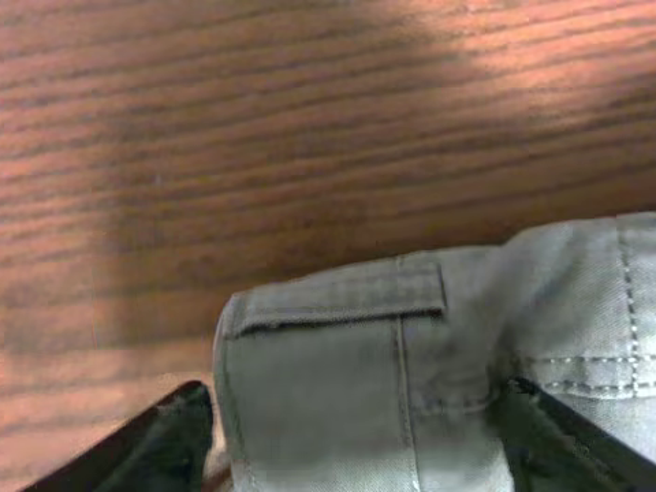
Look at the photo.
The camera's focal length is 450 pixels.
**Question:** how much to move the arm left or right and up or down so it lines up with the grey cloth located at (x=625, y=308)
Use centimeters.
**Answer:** right 5.8 centimeters, up 1.9 centimeters

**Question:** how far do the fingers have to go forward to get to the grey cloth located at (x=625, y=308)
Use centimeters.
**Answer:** 0.8 centimeters

